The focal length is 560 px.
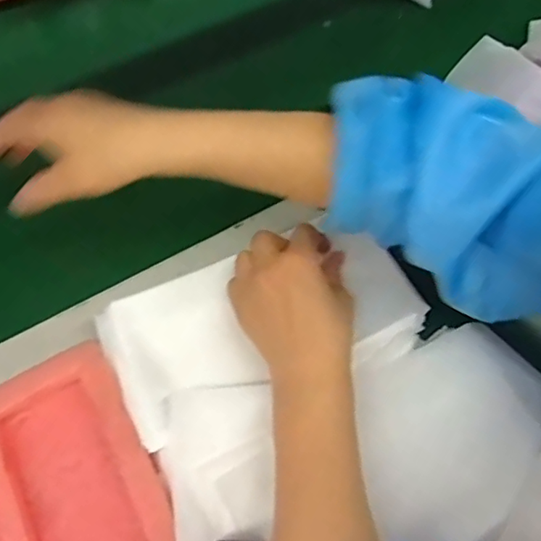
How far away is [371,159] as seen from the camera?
1.125ft

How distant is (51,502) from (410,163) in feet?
1.10

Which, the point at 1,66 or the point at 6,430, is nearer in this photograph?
the point at 6,430

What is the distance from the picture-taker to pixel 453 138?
0.33 meters

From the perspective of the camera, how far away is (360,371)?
453 millimetres

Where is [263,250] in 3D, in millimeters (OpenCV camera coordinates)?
(-6, -18, 432)

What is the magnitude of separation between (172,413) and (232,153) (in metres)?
0.19

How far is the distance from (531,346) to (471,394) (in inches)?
6.37

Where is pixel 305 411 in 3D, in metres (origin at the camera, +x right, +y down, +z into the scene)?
(0.022, 0.089, 0.381)

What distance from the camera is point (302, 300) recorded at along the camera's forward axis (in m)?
0.39

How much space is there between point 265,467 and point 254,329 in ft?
0.31

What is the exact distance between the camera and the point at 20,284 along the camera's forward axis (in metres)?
0.73

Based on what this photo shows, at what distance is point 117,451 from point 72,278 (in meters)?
0.40

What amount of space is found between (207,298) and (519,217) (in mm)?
240

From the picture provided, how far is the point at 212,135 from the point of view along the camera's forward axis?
13.72 inches

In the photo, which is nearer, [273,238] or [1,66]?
[273,238]

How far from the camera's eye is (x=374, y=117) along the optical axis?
332mm

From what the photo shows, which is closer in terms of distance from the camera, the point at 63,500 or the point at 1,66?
the point at 63,500

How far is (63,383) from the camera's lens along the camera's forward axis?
0.42 m

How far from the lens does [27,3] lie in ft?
2.04

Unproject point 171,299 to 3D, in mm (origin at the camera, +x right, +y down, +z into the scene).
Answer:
(-80, 21, 452)
